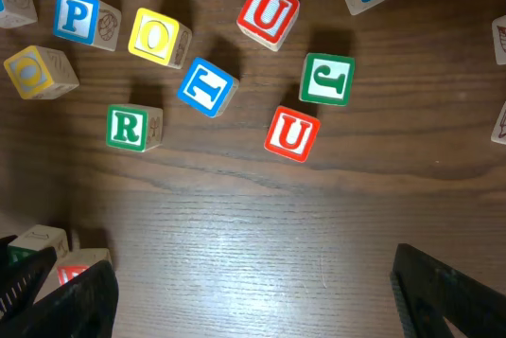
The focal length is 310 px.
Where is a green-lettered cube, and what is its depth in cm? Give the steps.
Position in the image: (328, 69)
Opposite edges: (302, 76), (350, 82)
Size in the image = √((350 - 302)² + (82 - 76)²) = 48 px
Real size ≈ 3.1 cm
Depth = focal length × real size / size in the image = 310 × 3.1 / 48 = 20.0 cm
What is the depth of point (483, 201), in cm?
22.9
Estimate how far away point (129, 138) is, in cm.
21.9
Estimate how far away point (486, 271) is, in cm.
24.0
